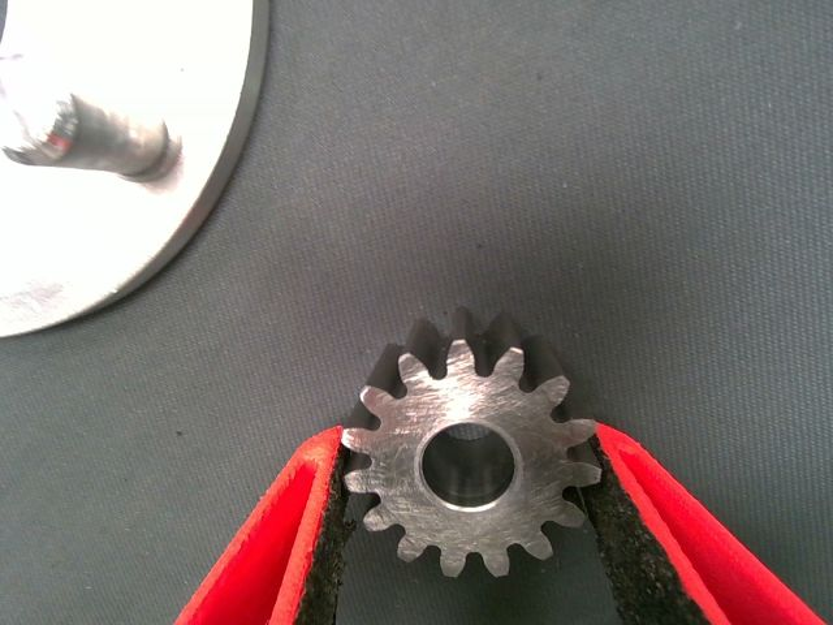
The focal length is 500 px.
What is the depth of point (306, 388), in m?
0.106
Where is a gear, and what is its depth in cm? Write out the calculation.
Location: (473, 468)
Opposite edges: (405, 530), (556, 363)
Span in pixels = sqrt((556 - 405)**2 + (530 - 363)**2) = 225 px
True span ~ 3.7 cm
Distance = focal length * true span / span in pixels = 500 * 3.7 / 225 = 8.2 cm
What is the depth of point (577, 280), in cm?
9.7
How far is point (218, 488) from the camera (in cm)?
11.3
